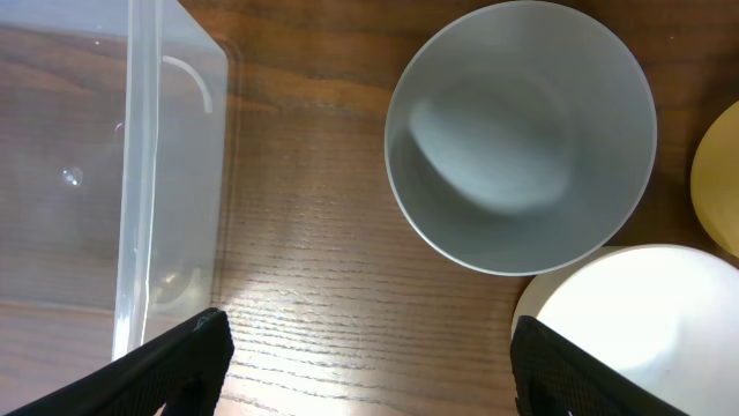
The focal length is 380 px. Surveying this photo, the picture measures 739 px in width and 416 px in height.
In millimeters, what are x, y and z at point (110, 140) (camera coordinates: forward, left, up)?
(213, 147, 38)

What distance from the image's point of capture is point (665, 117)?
8.19 inches

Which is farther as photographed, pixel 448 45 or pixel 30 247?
pixel 30 247

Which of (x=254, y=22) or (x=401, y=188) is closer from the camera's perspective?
(x=401, y=188)

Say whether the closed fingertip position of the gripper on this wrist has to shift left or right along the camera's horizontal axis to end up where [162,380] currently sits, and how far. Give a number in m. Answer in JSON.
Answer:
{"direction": "left", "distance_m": 0.037}

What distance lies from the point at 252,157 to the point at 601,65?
0.183 metres

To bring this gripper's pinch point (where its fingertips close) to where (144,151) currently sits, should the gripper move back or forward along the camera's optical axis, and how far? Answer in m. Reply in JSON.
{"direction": "forward", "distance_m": 0.019}

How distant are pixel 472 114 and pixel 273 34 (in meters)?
0.120

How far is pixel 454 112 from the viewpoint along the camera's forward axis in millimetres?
209

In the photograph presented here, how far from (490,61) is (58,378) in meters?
0.318

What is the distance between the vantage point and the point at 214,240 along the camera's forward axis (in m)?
0.219

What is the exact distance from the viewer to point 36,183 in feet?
0.707

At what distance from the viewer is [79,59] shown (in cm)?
20.8

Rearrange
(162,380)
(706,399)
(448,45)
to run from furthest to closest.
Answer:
1. (706,399)
2. (448,45)
3. (162,380)

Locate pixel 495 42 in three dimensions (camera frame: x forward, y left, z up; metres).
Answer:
(0.193, -0.067, 0.085)

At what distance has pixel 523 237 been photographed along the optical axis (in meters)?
0.197

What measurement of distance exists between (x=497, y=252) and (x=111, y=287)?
0.221 metres

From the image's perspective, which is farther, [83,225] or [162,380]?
[83,225]

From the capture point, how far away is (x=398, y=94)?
16.7 cm

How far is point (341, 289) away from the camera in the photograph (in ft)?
0.725

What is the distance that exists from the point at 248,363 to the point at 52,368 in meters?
0.121

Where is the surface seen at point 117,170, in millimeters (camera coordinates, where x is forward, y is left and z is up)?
(214, 143, 21)

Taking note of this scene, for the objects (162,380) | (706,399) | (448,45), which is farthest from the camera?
(706,399)

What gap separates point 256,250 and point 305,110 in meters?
0.085

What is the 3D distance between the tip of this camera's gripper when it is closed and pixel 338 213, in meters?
0.126

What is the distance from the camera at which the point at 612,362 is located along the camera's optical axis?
0.223 metres

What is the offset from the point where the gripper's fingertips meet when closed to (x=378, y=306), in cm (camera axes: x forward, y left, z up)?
(12.7, -0.7, -2.4)
